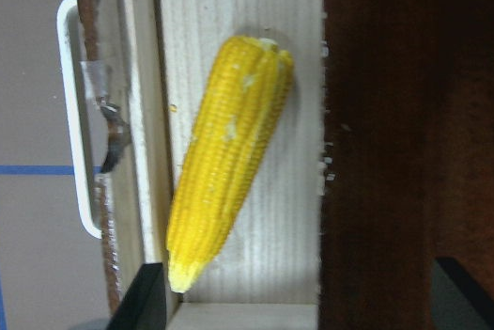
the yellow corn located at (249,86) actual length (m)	0.183
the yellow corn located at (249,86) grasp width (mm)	44
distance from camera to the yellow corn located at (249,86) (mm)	256
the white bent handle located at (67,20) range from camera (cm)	27.3
